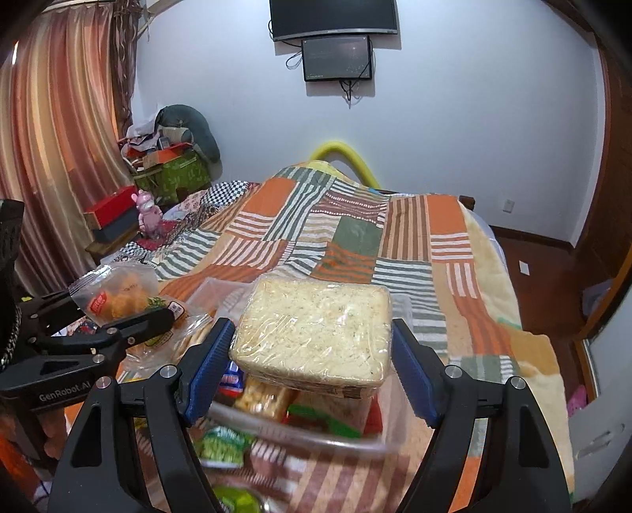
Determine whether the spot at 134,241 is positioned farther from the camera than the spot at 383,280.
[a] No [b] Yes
[b]
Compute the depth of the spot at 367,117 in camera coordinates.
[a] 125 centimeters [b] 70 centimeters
[a]
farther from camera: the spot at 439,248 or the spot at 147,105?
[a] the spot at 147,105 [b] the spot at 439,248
[a]
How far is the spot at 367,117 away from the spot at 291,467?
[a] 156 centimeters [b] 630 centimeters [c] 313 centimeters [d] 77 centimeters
[a]
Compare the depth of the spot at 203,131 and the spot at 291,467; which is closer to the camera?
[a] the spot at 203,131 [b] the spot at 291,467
[b]
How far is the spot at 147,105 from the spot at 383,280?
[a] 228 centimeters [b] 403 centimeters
[a]
